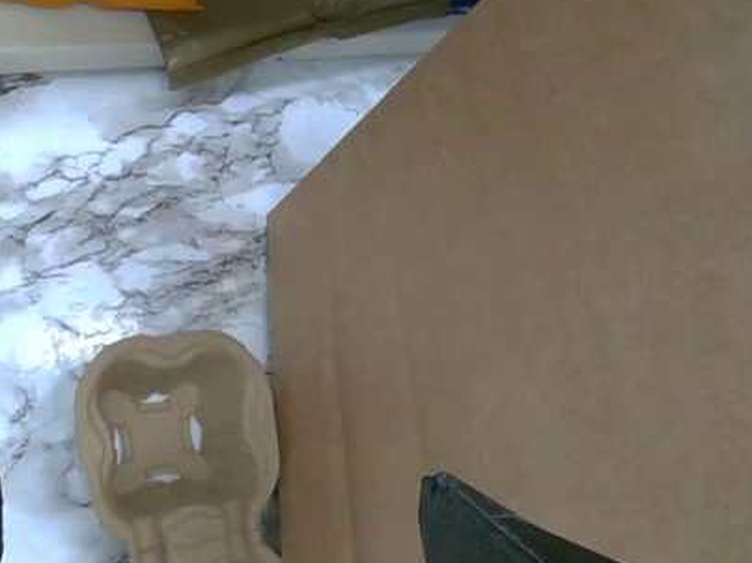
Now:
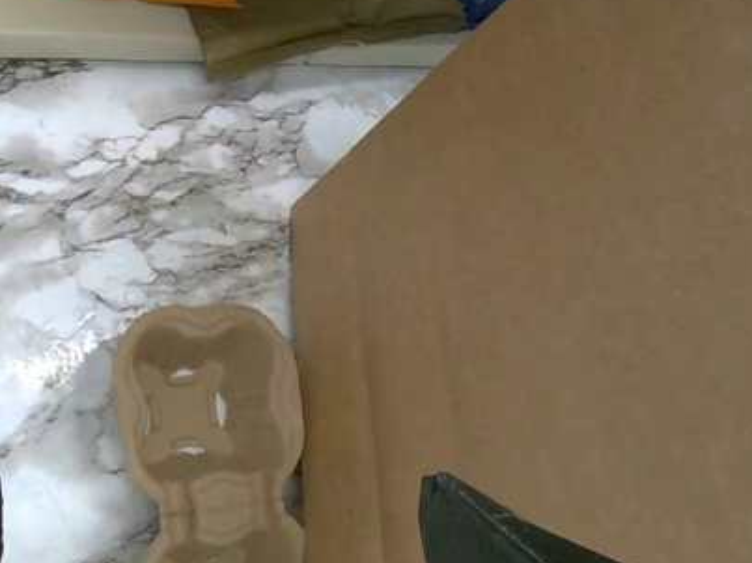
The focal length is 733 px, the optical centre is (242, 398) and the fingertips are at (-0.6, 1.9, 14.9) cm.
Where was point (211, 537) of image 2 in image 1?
out of view
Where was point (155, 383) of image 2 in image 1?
[126, 411]
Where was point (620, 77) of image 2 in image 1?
[590, 104]
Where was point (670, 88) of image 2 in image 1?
[642, 122]
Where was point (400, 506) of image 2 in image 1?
[372, 546]
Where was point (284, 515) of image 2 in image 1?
[260, 546]
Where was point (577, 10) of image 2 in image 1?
[547, 22]
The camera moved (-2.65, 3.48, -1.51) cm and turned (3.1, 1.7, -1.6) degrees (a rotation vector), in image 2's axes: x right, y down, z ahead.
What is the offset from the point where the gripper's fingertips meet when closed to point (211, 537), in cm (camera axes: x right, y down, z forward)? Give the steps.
In image 1: out of view, so can't triangulate
Estimated depth ≈ 37.2 cm
Right of the camera = (x - centre x) · depth / focal length = (211 - 242) · 37.2 / 733 = -1.6 cm
Down from the camera = (y - centre y) · depth / focal length = (537 - 398) · 37.2 / 733 = 7.1 cm
From the fingertips = (right, down, depth) - fingertips = (-1.6, 7.1, 37.2) - (-0.6, 1.9, 14.9) = (-1.0, 5.2, 22.3) cm
Between the fingers? no
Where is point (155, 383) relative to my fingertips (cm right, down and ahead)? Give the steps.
In image 1: (126, 411)
Lens distortion: small
Corrected for the turn = (126, 411) rotated by (-3.1, -1.7, 1.6) degrees = (102, 447)
Shift in y = 447 - 383 = 64 px
Pixels from centre = 447 - 398 = 49 px
Depth = (focal length · move down - pixels from centre · move ahead) / shift = (733 · 3.48 - 49 · (-1.51)) / 64 = (2550.84 - (-73.99)) / 64 = 2624.83 / 64 = 41.0 cm
Right of the camera = (x - centre x) · depth / focal length = (155 - 242) · 41.0 / 733 = -4.9 cm
Down from the camera = (y - centre y) · depth / focal length = (383 - 398) · 41.0 / 733 = -0.8 cm
From the fingertips = (right, down, depth) - fingertips = (-4.9, -0.8, 41.0) - (-0.6, 1.9, 14.9) = (-4.3, -2.7, 26.1) cm
Between the fingers? no
